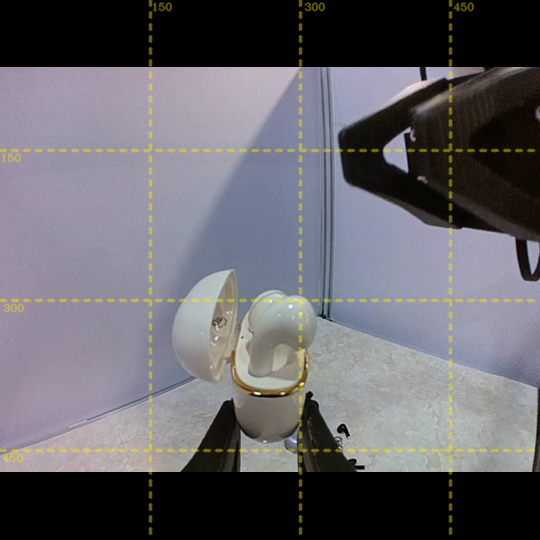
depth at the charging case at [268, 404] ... 70 millimetres
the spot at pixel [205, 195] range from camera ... 585 millimetres
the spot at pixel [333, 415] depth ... 492 millimetres
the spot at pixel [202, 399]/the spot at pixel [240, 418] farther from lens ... the spot at pixel [202, 399]
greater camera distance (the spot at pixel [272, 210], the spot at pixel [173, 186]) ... the spot at pixel [272, 210]
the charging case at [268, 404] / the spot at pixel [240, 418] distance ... 14 millimetres
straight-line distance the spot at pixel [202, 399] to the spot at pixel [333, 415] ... 270 millimetres
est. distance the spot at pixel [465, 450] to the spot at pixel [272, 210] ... 686 millimetres
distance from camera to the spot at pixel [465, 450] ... 350 millimetres
